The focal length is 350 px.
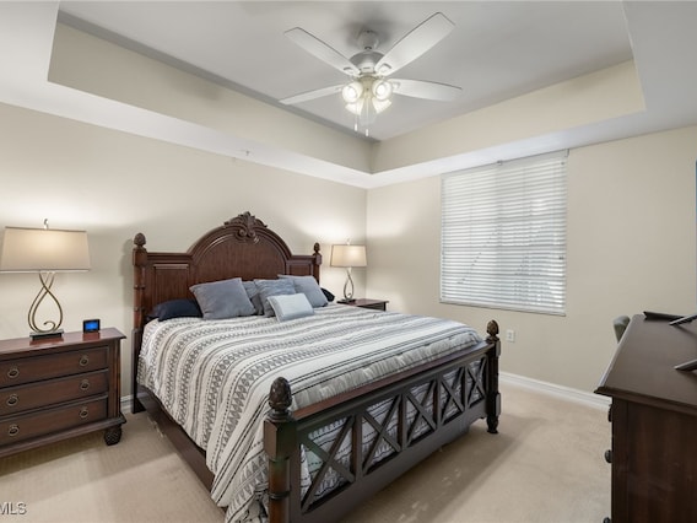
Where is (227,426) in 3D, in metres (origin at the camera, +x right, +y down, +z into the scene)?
(-0.57, 0.77, 1.63)

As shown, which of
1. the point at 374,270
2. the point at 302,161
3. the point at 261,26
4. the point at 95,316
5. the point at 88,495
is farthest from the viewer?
the point at 374,270

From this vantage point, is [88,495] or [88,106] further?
[88,106]

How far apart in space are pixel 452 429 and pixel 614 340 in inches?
75.7

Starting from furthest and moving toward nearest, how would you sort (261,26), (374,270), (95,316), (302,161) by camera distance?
(374,270) > (302,161) > (95,316) > (261,26)

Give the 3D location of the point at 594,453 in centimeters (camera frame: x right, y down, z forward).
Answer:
(165, 129, 245)

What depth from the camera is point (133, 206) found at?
3005 mm

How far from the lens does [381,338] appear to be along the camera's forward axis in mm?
2310

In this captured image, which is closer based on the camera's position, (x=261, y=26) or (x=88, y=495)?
(x=88, y=495)

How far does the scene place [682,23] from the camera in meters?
1.72

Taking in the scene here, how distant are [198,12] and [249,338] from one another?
6.68 feet

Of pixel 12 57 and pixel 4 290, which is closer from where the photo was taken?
pixel 12 57

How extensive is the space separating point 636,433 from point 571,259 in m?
2.94

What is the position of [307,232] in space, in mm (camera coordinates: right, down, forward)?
(-529, -364, 4458)

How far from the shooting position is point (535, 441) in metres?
2.62

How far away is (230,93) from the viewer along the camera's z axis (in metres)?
3.06

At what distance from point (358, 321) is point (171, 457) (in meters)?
1.61

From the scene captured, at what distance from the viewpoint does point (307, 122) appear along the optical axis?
3715 mm

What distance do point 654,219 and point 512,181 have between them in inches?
48.4

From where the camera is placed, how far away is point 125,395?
295cm

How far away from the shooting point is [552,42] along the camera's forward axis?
2.46m

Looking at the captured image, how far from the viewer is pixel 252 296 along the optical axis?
3.30 metres

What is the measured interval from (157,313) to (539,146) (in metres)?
3.75
